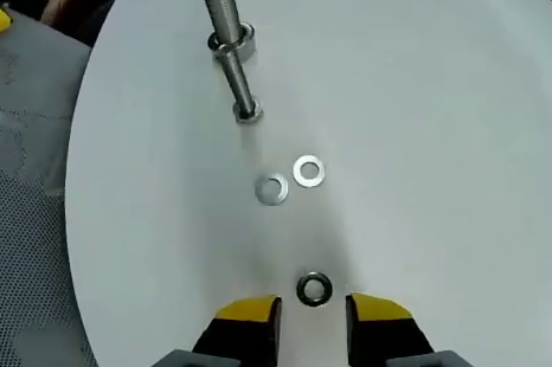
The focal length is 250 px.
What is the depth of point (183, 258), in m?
0.13
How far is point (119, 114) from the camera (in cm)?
16.0
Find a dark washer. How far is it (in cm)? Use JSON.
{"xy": [314, 289], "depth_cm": 12.5}
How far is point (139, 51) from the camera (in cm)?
18.1
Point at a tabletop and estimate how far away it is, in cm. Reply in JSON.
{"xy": [477, 139], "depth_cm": 15.0}
